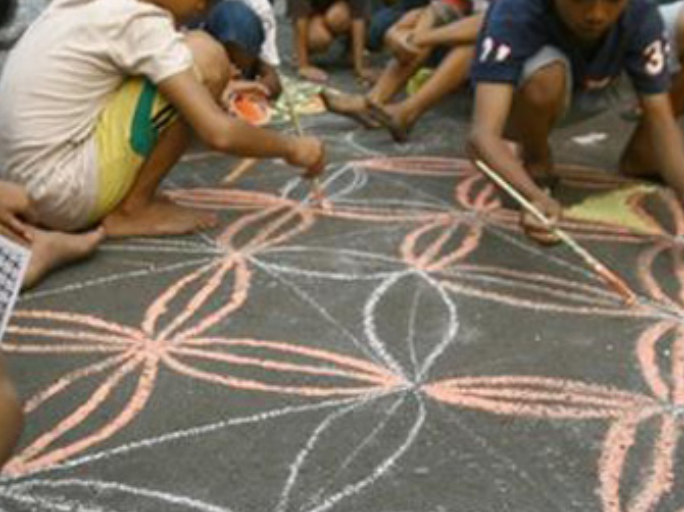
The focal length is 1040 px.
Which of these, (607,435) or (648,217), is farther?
(648,217)

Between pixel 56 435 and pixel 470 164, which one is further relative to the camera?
pixel 470 164

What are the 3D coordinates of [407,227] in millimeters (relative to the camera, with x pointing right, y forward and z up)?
(181, 2895, 79)

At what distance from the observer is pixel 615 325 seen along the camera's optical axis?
89.0 inches

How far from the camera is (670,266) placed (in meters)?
2.58

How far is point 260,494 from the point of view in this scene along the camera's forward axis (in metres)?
1.66

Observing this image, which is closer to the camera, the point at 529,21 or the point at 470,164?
the point at 529,21

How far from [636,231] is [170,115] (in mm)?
1286

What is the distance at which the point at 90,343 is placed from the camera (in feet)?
7.32

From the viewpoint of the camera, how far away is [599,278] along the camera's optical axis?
98.9 inches

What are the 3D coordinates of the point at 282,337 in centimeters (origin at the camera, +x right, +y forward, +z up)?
(-13, 223, -18)

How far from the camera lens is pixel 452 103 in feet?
14.3

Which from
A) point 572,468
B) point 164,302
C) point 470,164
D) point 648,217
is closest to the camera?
point 572,468

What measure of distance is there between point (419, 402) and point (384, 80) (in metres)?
2.54

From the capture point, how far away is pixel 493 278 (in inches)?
99.6

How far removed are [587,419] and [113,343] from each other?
1.00 m

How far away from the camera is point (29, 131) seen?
2.69m

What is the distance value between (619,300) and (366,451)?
88 centimetres

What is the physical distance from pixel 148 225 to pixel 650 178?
1.55m

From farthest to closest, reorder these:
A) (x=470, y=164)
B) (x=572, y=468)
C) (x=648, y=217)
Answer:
(x=470, y=164) → (x=648, y=217) → (x=572, y=468)

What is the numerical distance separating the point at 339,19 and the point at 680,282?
119 inches

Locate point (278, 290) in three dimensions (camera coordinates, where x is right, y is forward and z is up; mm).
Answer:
(-152, 2485, -83)

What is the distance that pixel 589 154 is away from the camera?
354 centimetres
